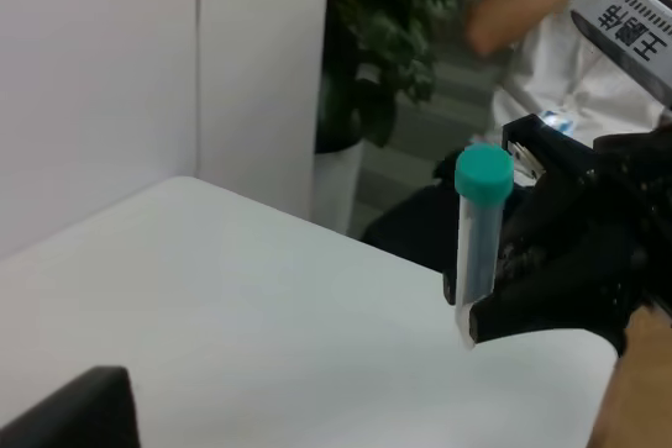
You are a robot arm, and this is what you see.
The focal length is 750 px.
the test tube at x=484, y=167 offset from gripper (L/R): right by 0.029 m
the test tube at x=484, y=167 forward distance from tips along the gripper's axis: 0.166 m
